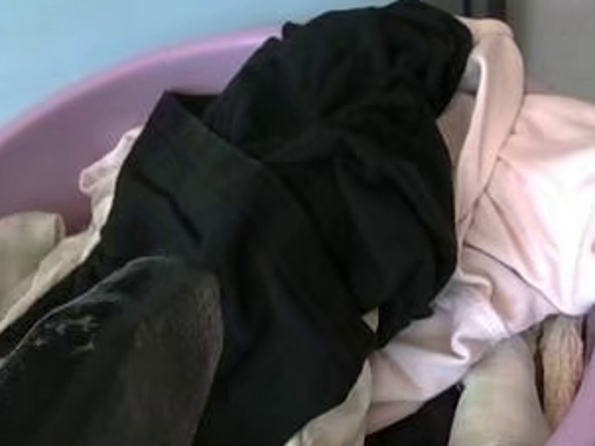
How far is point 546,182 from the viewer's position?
32.0 centimetres

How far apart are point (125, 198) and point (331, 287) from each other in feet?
0.47

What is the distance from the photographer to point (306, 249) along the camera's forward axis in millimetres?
298

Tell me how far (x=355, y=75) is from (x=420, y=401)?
0.466 feet

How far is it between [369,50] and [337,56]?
15mm

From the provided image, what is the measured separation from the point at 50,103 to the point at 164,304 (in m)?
0.37

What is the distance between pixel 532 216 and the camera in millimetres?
321

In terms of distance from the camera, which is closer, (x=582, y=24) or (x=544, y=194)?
(x=544, y=194)

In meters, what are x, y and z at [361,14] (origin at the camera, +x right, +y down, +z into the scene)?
(0.029, -0.094, 0.370)

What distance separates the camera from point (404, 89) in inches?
13.56

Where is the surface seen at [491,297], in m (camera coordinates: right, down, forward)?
(0.078, 0.030, 0.316)

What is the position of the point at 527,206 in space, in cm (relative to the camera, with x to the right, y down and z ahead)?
(9.4, -0.7, 32.3)

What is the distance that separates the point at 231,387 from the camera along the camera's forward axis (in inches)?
11.52

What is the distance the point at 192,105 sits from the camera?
1.480ft

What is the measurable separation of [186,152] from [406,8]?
0.405 feet

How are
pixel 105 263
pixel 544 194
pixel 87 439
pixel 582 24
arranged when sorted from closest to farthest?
pixel 87 439
pixel 544 194
pixel 105 263
pixel 582 24

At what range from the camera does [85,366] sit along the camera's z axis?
7.3 cm

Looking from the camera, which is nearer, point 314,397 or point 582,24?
point 314,397

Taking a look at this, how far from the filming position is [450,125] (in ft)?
1.19

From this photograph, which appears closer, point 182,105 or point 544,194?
point 544,194

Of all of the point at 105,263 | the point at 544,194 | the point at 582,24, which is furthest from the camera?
the point at 582,24

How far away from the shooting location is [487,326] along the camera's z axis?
0.31 m

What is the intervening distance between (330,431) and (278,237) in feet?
0.24
